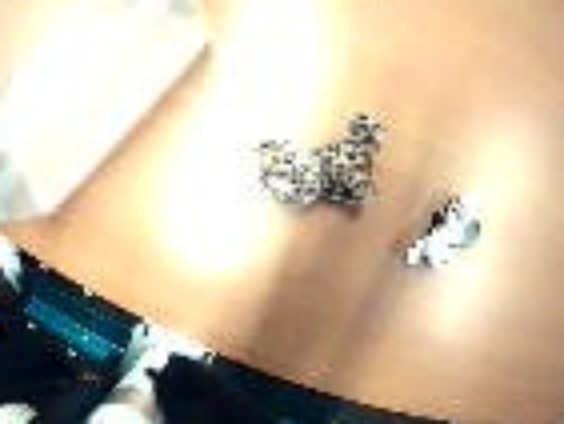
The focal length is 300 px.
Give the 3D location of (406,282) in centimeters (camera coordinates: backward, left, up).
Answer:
(-43.9, -18.5, -10.2)

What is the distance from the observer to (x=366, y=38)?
16.35 inches

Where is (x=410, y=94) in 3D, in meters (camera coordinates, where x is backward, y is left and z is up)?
(-0.422, -0.195, 0.167)

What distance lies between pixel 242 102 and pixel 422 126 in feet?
0.869

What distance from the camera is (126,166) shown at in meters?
0.417

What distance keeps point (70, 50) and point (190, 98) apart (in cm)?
25.6

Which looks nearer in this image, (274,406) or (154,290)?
(154,290)

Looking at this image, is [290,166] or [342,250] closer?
[290,166]

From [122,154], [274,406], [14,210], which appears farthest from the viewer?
[274,406]

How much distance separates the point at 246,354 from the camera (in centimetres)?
43.6

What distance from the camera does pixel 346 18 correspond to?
1.355 ft

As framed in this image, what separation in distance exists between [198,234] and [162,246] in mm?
60

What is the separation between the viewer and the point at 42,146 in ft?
0.813

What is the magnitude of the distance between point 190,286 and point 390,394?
0.368 metres

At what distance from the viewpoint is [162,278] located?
427mm

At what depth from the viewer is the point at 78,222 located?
418mm

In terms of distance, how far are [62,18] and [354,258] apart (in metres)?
0.641

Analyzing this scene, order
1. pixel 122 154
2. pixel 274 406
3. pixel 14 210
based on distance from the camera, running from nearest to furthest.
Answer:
1. pixel 14 210
2. pixel 122 154
3. pixel 274 406

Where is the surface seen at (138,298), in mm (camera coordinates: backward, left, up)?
(-427, 220, -140)

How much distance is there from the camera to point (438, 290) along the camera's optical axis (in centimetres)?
44.0

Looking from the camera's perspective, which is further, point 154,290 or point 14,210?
point 154,290

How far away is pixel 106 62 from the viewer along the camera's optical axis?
0.804ft

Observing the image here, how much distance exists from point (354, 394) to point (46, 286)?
1.934 feet
